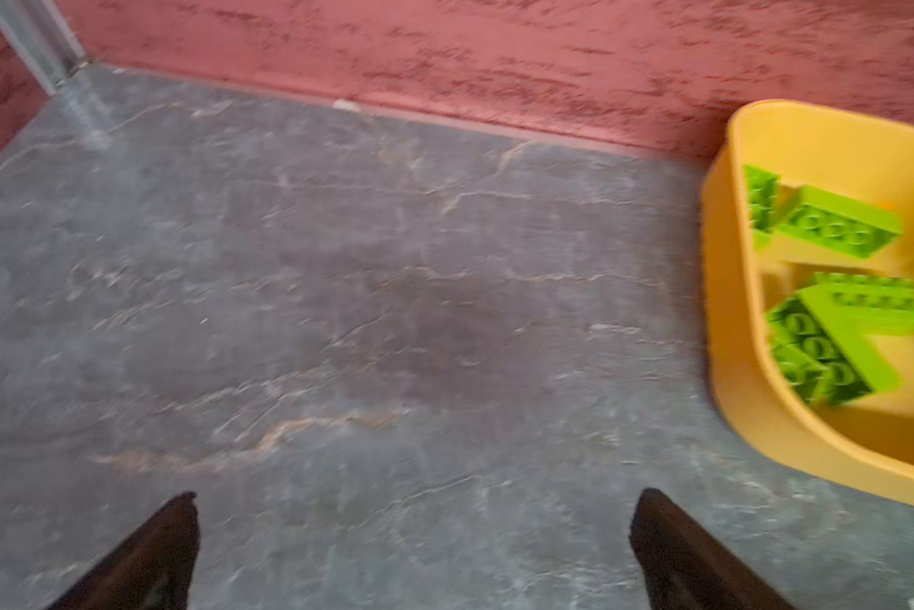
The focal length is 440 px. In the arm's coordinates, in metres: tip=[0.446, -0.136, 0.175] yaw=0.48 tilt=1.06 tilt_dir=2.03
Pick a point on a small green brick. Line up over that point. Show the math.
Small green brick: pixel (825, 218)
Spot straight below the gripper: (404, 558)
Error right in the image: about 0.310 m
Error up in the image: about 0.194 m
Image right, in the arm's axes = (cos(yaw), sin(yaw)) = (cos(0.48), sin(0.48)) = (0.887, 0.462)
Image up, in the arm's axes = (-sin(yaw), cos(yaw)) = (-0.462, 0.887)
Move = error right * image right + error up * image up = 0.310 * (0.887, 0.462) + 0.194 * (-0.462, 0.887) = (0.185, 0.315) m
Goal = tip + move = (0.446, -0.136) + (0.185, 0.315) = (0.631, 0.179) m
Length of the move = sqrt(0.185^2 + 0.315^2) = 0.365 m
Lined up before moving (within 0.02 m)? 0.365 >= 0.02, so no
